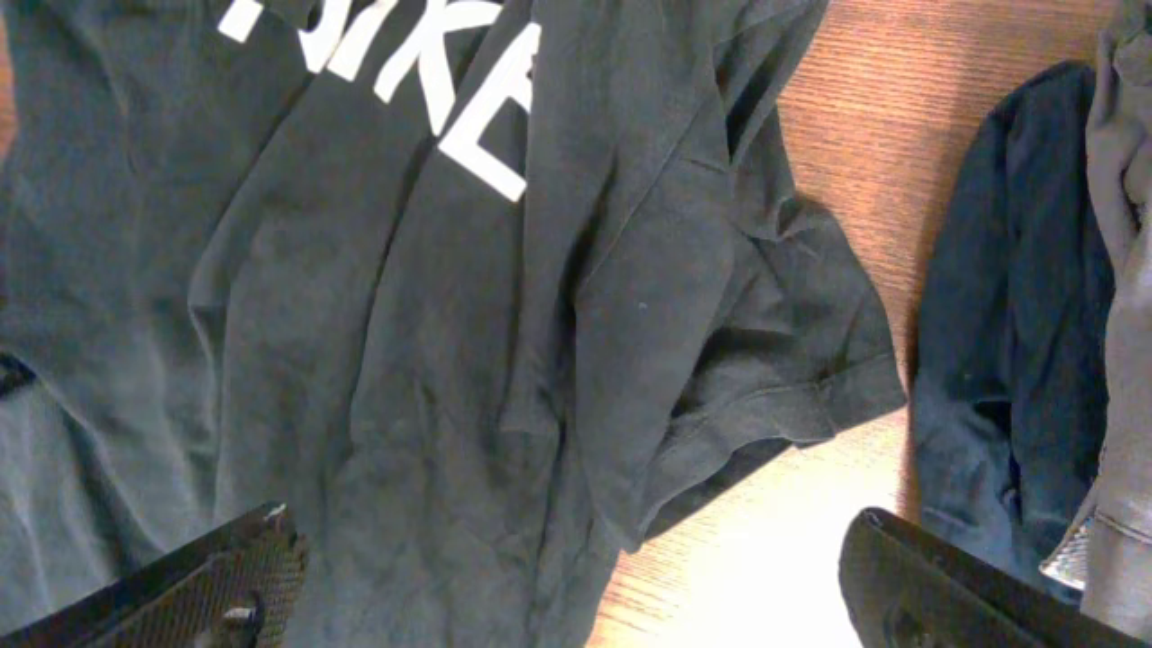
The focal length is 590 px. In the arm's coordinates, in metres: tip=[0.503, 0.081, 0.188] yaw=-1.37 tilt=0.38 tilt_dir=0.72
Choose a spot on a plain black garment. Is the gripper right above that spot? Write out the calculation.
Plain black garment: pixel (1010, 395)
Spot straight below the gripper: (648, 358)
Gap right in the picture ≈ 0.144 m
Gap up in the picture ≈ -0.007 m
Picture right, in the arm's axes = (cos(yaw), sin(yaw)) = (cos(-1.37), sin(-1.37)) = (0.199, -0.980)
Picture up, in the arm's axes = (-sin(yaw), cos(yaw)) = (0.980, 0.199)
Move = gap right × picture right + gap up × picture up = 0.144 × (0.199, -0.980) + (-0.007) × (0.980, 0.199) = (0.022, -0.143) m
Target = tip + move = (0.503, 0.081) + (0.022, -0.143) = (0.525, -0.062) m
Length of the move = √(0.022² + (-0.143)²) = 0.145 m
Lined up (within 0.02 m)? 0.145 ≥ 0.02, so no
